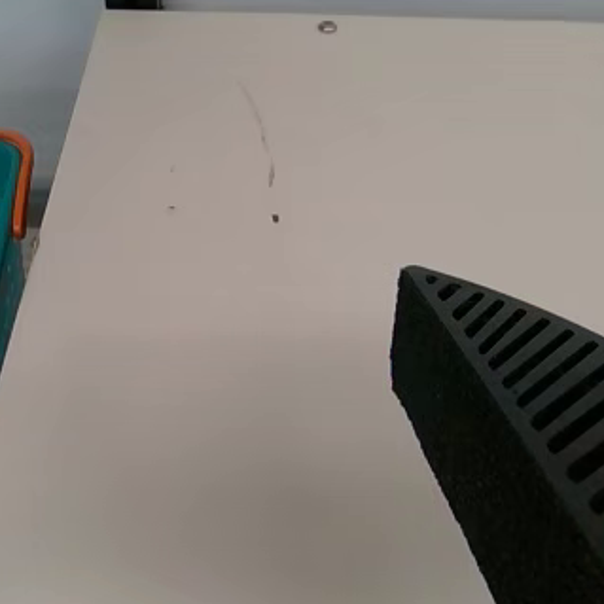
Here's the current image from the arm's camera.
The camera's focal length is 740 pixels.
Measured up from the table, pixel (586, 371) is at 20.9 cm.
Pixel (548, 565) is 20.4 cm above the table.
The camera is 28.5 cm above the table.
